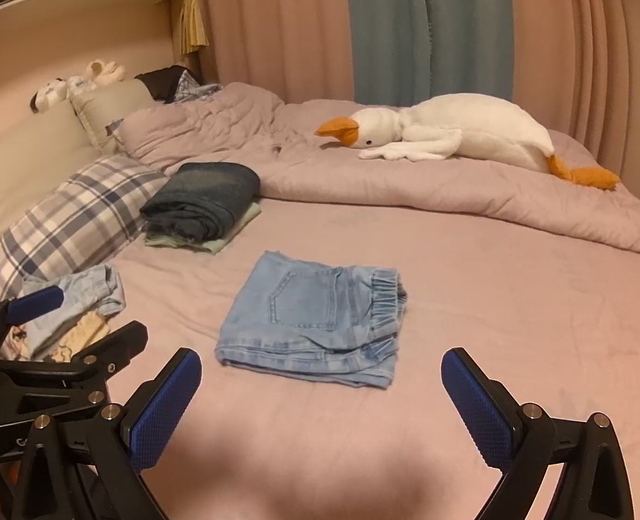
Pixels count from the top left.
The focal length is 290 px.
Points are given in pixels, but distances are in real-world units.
Q: Any idea how far the spot at (394,72) is from the spot at (556,326)? Roughly is fine.
A: About 1.17 meters, straight-line.
Q: Has the spot at (378,91) got more than 0.7 meters of space between it and the camera?
A: yep
Q: Of the spot at (394,72) and the spot at (556,326), which has the smaller depth?
A: The spot at (556,326) is closer.
